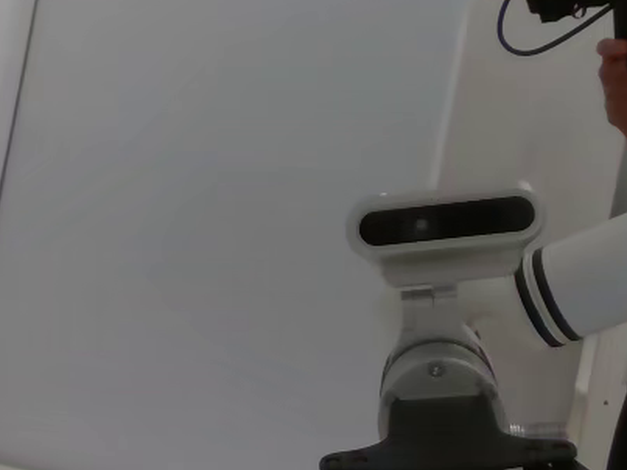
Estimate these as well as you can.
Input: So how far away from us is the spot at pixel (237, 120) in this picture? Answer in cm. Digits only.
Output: 85.5
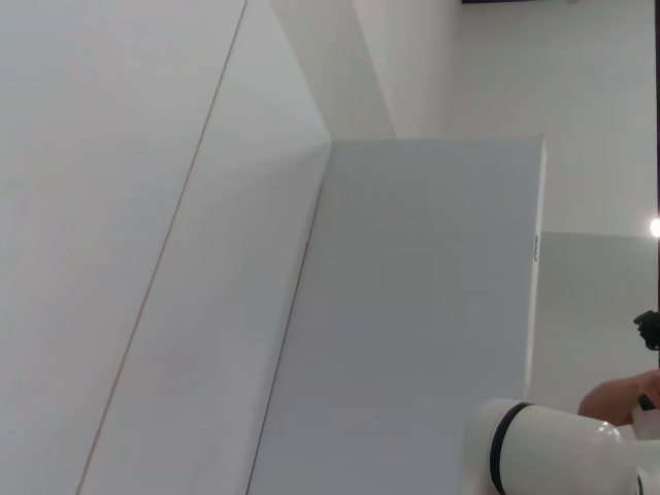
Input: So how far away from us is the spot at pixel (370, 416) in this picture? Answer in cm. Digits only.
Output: 95.1
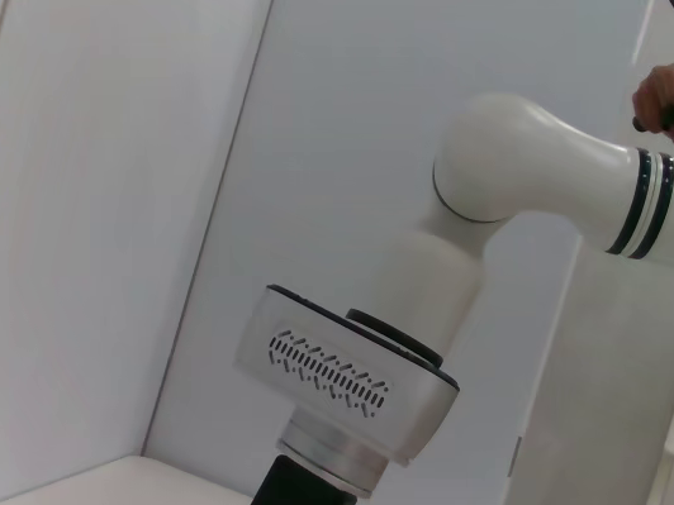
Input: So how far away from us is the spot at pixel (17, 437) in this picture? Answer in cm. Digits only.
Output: 64.5
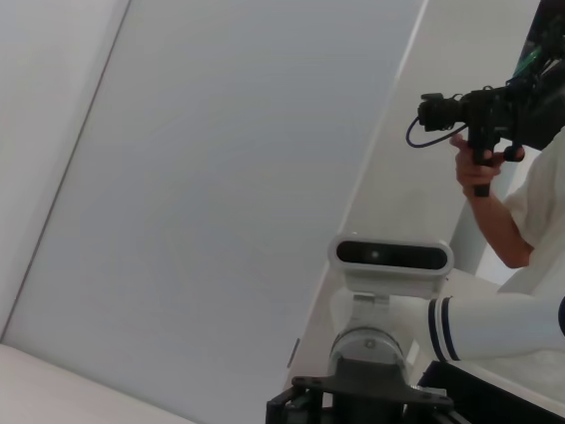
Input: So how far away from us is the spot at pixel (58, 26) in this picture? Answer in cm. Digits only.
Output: 71.4
